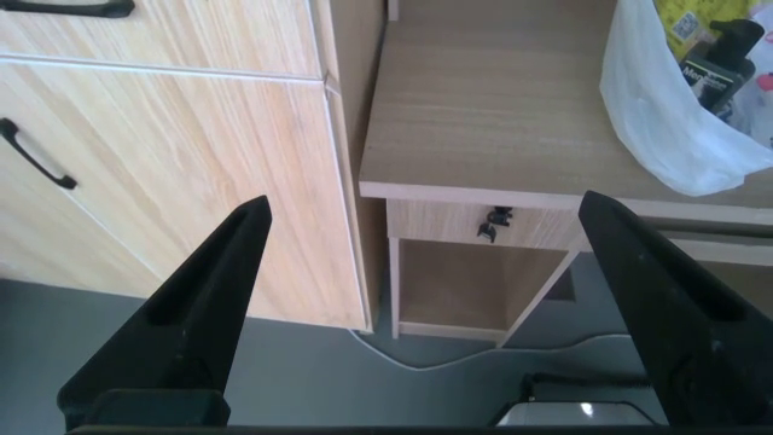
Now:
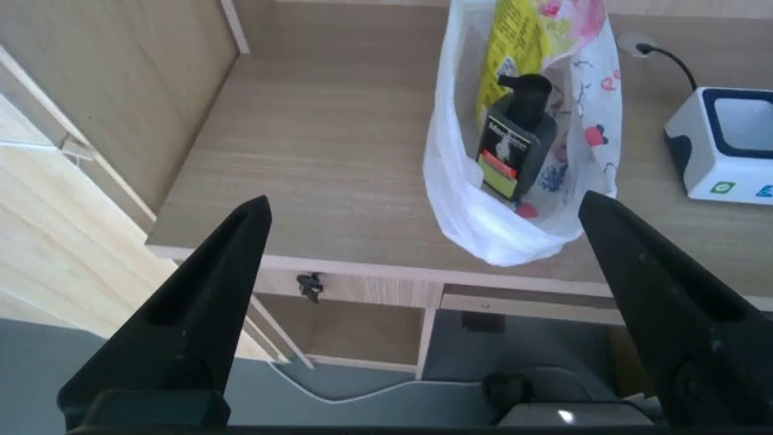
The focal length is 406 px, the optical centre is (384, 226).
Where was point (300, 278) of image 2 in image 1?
[491, 213]
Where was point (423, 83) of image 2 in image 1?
[567, 47]
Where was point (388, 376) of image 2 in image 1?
[469, 344]
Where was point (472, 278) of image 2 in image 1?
[661, 208]
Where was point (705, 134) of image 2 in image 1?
out of view
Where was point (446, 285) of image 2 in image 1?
hidden
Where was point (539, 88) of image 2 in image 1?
[750, 32]
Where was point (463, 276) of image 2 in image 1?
[652, 206]
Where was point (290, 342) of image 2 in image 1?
[396, 305]
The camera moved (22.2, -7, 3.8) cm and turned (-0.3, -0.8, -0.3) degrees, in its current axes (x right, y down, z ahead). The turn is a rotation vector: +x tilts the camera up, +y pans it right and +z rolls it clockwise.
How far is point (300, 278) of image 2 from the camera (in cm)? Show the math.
Match in image 1: (491, 213)
Lens distortion: small
With the camera's turn undone = (491, 213) rotated by (0.3, 0.8, 0.3) degrees = (497, 211)
Parallax in x = 497 - 300 = 197 px
Pixels from centre = 497 - 384 = 113 px
Depth = (focal length * move right - pixels from centre * move ahead) / parallax = (406 * 22.2 - 113 * 3.8) / 197 = (9013.2 - 429.4) / 197 = 8583.8 / 197 = 43.6 cm
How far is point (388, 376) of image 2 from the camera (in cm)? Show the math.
Match in image 1: (469, 344)
Lens distortion: small
With the camera's turn undone = (469, 344) rotated by (0.3, 0.8, 0.3) degrees = (474, 343)
Parallax in x = 474 - 388 = 86 px
Pixels from centre = 474 - 384 = 90 px
Depth = (focal length * move right - pixels from centre * move ahead) / parallax = (406 * 22.2 - 90 * 3.8) / 86 = (9013.2 - 342) / 86 = 8671.2 / 86 = 100.8 cm
